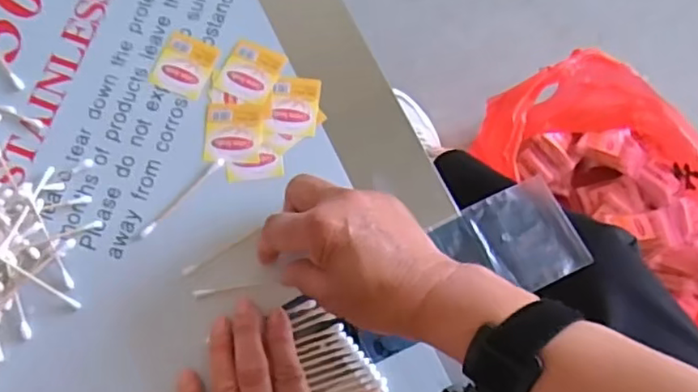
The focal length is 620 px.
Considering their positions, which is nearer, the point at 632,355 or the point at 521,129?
the point at 632,355

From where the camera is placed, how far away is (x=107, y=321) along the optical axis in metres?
0.402

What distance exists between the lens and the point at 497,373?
0.294 metres

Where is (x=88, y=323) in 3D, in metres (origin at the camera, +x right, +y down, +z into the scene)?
(-0.170, 0.083, 0.400)

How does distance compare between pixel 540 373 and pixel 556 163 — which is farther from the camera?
pixel 556 163

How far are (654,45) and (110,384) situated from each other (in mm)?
904

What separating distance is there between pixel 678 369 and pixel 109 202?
0.349 m

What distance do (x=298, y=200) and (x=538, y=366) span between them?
16.9 cm

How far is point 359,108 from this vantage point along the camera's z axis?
43.8 centimetres

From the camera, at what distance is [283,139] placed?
0.431 meters

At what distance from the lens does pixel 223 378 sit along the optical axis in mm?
371

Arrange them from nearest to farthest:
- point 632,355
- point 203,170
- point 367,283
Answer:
point 632,355
point 367,283
point 203,170

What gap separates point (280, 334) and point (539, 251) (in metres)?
0.177

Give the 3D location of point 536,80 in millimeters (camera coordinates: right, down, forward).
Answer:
(215, -132, 713)

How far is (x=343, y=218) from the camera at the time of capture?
338mm

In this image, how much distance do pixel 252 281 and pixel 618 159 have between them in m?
0.602

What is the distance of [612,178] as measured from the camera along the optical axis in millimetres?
862

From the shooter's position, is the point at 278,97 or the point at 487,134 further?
the point at 487,134

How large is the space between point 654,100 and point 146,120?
55.6 centimetres

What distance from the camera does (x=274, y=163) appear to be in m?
0.428

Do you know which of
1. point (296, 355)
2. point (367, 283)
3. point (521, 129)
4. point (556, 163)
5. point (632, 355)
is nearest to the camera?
point (632, 355)

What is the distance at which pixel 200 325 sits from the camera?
401 mm

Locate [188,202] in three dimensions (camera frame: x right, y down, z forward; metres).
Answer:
(-0.110, 0.004, 0.422)
